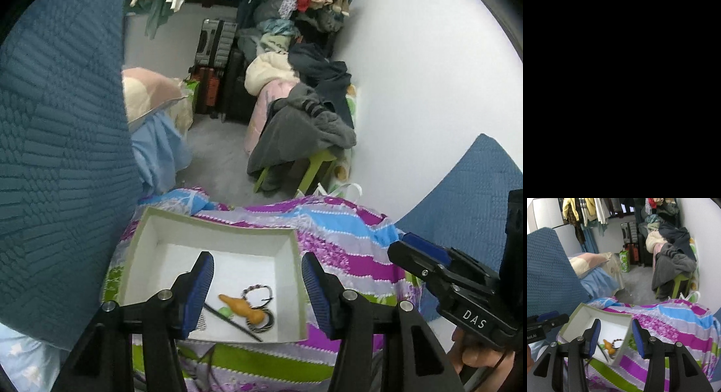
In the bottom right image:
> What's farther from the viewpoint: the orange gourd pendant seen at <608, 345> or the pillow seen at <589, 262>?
The pillow
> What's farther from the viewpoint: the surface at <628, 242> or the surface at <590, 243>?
The surface at <590, 243>
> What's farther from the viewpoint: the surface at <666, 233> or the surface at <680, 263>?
The surface at <666, 233>
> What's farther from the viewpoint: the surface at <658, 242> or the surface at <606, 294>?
The surface at <658, 242>
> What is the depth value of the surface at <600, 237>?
2038 millimeters
